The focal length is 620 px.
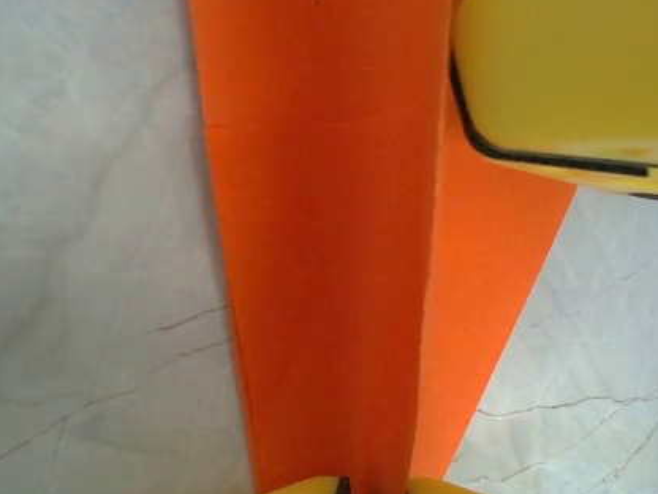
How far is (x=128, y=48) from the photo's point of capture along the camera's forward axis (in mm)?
84

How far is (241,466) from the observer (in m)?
0.087

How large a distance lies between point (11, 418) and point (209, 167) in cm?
4.0

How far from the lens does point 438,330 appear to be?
0.109m

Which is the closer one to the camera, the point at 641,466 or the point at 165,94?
the point at 165,94

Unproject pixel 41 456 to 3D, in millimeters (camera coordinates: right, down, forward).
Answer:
(-34, 25, 75)

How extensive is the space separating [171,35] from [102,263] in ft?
0.107

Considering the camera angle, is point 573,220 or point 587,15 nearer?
point 587,15

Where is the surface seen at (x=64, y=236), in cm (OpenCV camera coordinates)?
(-3.3, -0.1, 7.9)

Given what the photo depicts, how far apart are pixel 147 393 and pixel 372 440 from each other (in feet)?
0.119

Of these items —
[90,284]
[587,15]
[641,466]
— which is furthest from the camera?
[641,466]

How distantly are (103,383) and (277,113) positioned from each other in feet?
0.148

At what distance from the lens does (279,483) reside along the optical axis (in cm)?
9.2

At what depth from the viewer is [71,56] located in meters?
0.081

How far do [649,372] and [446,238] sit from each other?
68 mm

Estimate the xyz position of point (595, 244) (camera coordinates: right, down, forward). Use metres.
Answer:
(0.058, -0.001, 0.132)

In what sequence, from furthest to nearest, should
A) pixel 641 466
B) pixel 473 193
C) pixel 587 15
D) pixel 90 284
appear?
pixel 641 466
pixel 473 193
pixel 90 284
pixel 587 15

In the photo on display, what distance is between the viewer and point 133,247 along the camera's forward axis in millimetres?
83

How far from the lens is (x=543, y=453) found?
0.119m

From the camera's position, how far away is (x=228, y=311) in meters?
0.089

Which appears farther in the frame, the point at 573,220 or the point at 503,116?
the point at 573,220

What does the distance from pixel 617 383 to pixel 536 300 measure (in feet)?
0.105

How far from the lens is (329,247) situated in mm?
96
